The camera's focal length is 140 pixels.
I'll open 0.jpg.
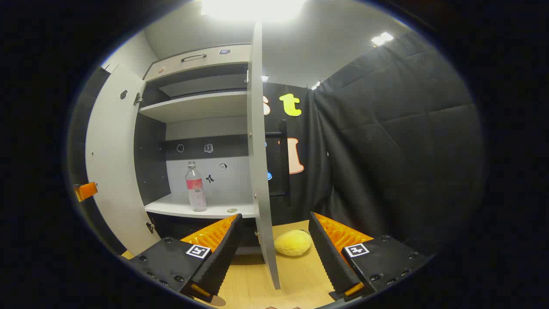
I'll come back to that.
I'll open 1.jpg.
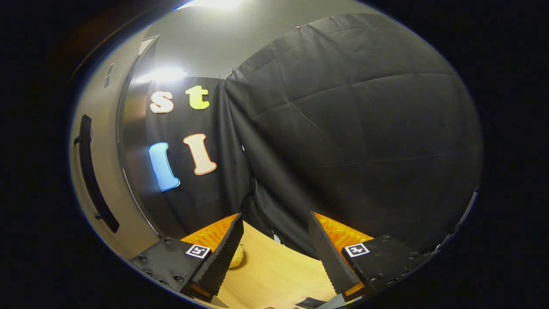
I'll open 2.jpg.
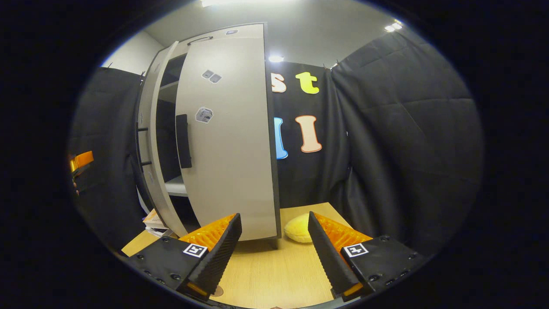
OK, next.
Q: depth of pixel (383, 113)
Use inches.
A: 22.1 in
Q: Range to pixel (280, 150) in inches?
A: 32.6 in
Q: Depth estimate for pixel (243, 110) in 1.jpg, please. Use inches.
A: 37.2 in
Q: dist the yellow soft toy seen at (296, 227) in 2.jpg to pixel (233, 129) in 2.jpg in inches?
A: 20.1 in
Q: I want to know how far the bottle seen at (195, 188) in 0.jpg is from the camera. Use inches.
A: 12.9 in
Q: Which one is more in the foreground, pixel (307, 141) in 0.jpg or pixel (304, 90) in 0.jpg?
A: pixel (307, 141) in 0.jpg
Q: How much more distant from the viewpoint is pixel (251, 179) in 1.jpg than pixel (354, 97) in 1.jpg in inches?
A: 23.0 in
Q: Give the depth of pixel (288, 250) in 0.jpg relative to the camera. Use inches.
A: 18.6 in
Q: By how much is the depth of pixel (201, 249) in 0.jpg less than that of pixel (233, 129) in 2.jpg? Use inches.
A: 9.5 in
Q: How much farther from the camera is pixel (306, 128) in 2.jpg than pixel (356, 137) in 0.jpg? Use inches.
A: 7.9 in
